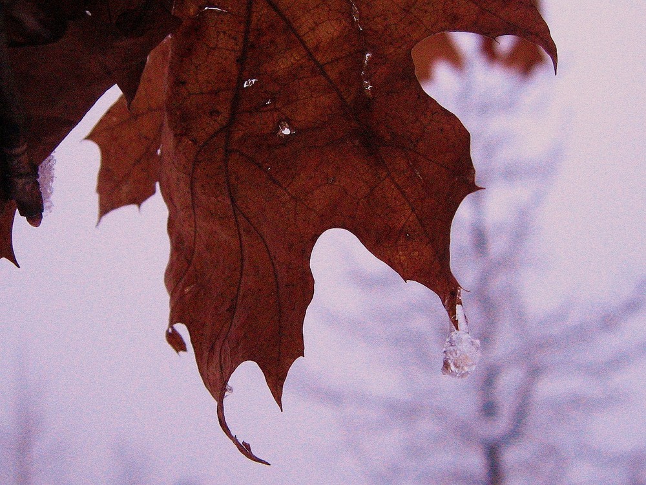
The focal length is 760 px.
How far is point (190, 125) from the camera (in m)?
0.164
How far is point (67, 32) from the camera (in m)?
0.133
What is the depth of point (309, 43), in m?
0.160
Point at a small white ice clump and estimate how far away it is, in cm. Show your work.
Pixel: (46, 182)
Edges: (46, 211), (48, 156)
Size in pixels = sqrt((48 - 46)**2 + (211 - 156)**2) = 55 px
True size ~ 1.3 cm
Depth = focal length * true size / size in pixels = 760 * 1.3 / 55 = 18.0 cm
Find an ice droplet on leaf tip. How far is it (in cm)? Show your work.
Pixel: (460, 354)
Edges: (456, 377), (464, 332)
Size in pixels = sqrt((464 - 456)**2 + (377 - 332)**2) = 46 px
True size ~ 1.2 cm
Depth = focal length * true size / size in pixels = 760 * 1.2 / 46 = 19.8 cm
